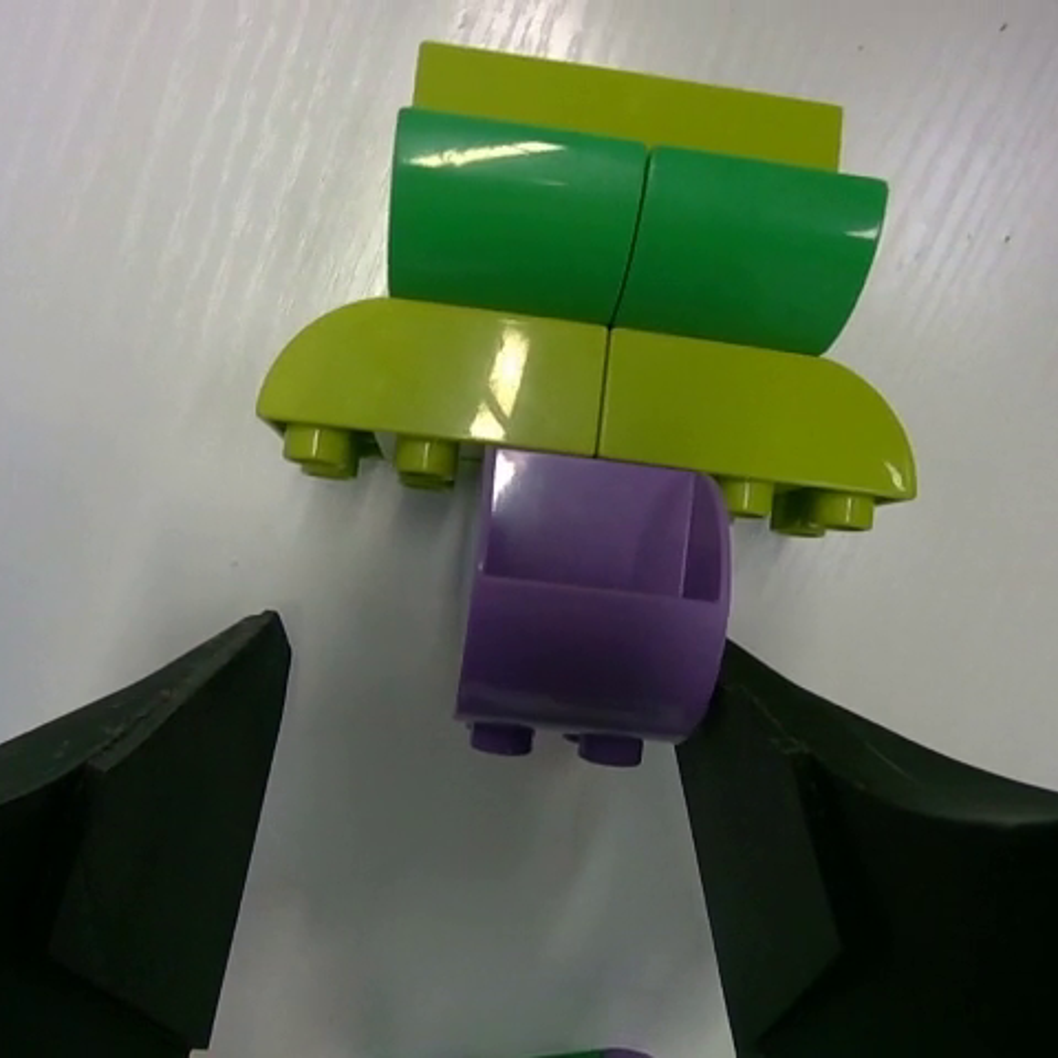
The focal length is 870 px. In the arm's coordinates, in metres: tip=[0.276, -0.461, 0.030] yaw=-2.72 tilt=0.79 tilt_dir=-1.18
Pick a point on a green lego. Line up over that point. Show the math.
Green lego: pixel (514, 214)
Where the gripper would land: (471, 637)
Offset right in the picture ≈ 0.006 m
Offset up in the picture ≈ 0.062 m
Picture right, in the arm's axes = (cos(yaw), sin(yaw)) = (cos(-2.72), sin(-2.72)) = (-0.912, -0.409)
Picture up, in the arm's axes = (-sin(yaw), cos(yaw)) = (0.409, -0.912)
Move = offset right · picture right + offset up · picture up = 0.006 · (-0.912, -0.409) + 0.062 · (0.409, -0.912) = (0.020, -0.059) m
Goal = tip + move = (0.276, -0.461) + (0.020, -0.059) = (0.296, -0.520) m
Length of the move = √(0.020² + (-0.059)²) = 0.062 m
Lined up already (within 0.02 m)? 0.062 ≥ 0.02, so no
